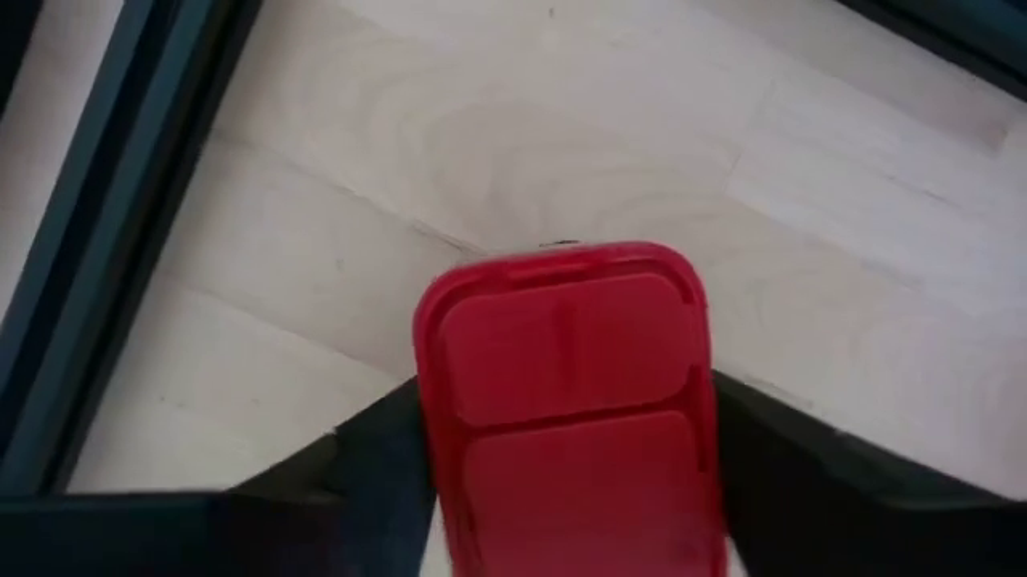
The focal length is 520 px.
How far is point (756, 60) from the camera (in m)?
0.154
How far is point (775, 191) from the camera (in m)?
0.159
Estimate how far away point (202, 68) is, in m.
0.142
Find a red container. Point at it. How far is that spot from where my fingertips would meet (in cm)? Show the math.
Where the fingertips would meet: at (566, 384), depth: about 11.0 cm
Red container: at (562, 334), depth: about 8.0 cm
Ahead = object depth - fingertip depth = 8.0 - 11.0 = -3.0 cm
Right of the fingertips: about -0.3 cm
Down from the fingertips: about -1.3 cm
Distance = sqrt(ahead^2 + right^2 + down^2) = sqrt((-3.0)^2 + (-0.3)^2 + (-1.3)^2) = 3.3 cm
